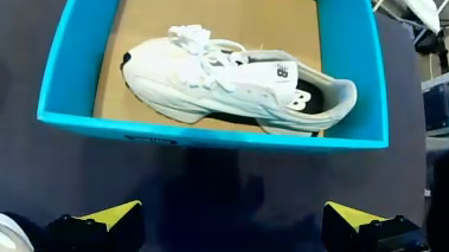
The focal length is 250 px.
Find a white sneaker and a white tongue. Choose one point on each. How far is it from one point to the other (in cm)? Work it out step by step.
White sneaker: pixel (190, 76), depth ≈ 27.1 cm
White tongue: pixel (277, 76), depth ≈ 25.8 cm
Offset across the image ≈ 9.4 cm
Depth offset = 27.1 - 25.8 = 1.3 cm
Total distance = √(offset across the image² + depth offset²) = √(9.4² + 1.3²) = 9.5 cm
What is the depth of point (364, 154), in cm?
40.7
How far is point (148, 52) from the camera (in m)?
0.28
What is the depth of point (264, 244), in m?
0.34
